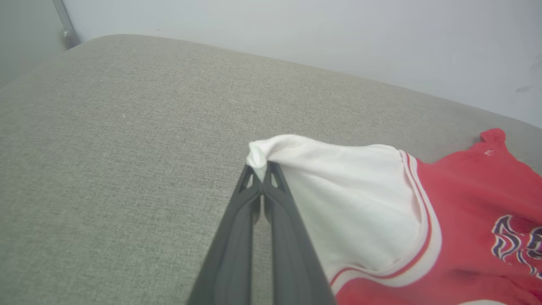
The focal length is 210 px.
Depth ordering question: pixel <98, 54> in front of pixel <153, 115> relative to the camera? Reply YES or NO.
NO
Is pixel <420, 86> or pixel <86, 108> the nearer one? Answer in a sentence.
Pixel <86, 108> is nearer.
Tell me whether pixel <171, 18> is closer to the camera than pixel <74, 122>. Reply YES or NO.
NO
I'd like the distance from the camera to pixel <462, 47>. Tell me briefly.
Somewhere near 54.2 cm.
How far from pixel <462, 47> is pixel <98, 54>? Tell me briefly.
Roughly 84.3 cm in a straight line.
